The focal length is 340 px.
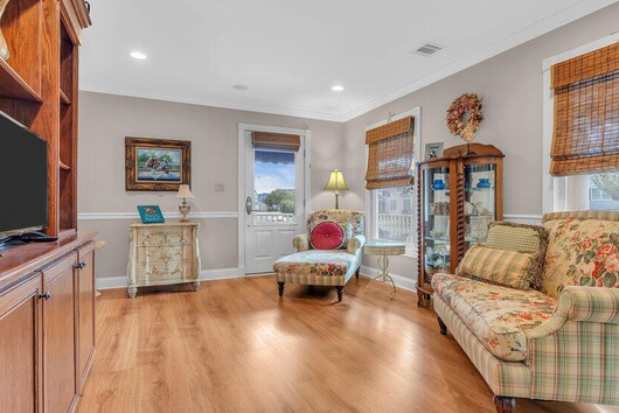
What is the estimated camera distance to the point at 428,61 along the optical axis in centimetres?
339

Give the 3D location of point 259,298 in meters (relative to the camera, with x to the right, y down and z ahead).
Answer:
(-0.55, 1.01, 3.72)

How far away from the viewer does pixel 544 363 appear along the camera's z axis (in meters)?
1.60

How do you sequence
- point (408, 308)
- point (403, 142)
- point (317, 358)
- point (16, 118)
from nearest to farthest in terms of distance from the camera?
1. point (16, 118)
2. point (317, 358)
3. point (408, 308)
4. point (403, 142)

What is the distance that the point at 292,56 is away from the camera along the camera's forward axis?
3.23m

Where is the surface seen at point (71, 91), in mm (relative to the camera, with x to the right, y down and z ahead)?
(-1454, -704, 2003)

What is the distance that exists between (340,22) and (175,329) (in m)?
2.84

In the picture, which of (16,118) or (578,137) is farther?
(578,137)

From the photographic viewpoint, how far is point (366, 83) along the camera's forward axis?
13.1 feet

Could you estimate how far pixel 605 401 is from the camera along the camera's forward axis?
1.58 m

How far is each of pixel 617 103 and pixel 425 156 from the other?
1.70 m

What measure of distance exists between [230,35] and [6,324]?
2.64m

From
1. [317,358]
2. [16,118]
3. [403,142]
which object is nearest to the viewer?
[16,118]

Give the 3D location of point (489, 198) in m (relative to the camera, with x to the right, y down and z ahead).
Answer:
(1.60, -0.07, 3.04)

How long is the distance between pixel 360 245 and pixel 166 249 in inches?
90.8

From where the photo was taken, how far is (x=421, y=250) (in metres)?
3.50

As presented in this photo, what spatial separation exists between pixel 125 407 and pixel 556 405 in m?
2.26

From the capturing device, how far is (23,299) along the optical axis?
37.7 inches

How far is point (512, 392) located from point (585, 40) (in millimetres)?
2463

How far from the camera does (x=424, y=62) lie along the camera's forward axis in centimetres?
341

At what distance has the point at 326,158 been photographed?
528 cm

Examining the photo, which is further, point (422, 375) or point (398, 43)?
point (398, 43)
